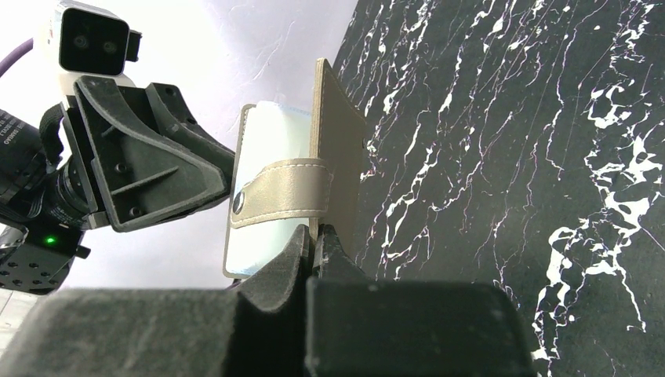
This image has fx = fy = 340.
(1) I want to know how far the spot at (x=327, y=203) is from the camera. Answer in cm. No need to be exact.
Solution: 13 centimetres
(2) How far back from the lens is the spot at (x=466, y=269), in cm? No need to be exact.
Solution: 35 centimetres
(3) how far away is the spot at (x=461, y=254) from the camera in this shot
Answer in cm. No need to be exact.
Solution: 36 centimetres
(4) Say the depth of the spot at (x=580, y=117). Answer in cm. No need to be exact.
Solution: 31 centimetres
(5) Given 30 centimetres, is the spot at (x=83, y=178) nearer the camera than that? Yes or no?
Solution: yes
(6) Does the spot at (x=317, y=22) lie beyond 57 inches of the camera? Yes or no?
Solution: no
